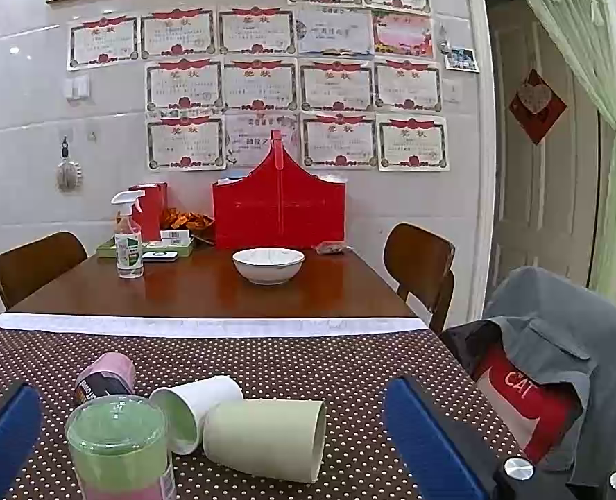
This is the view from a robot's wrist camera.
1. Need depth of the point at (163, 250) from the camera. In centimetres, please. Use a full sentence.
The depth of the point at (163, 250) is 124.9 centimetres.
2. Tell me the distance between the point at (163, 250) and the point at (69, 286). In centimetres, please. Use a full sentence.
The point at (69, 286) lies at a distance from the point at (163, 250) of about 36.2 centimetres.
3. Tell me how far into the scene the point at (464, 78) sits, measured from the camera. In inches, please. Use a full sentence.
The point at (464, 78) lies at roughly 59.5 inches from the camera.
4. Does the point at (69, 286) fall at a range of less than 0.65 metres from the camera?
No
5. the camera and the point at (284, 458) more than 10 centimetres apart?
Yes
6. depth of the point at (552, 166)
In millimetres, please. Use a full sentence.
The z-distance from the camera to the point at (552, 166) is 2078 millimetres.
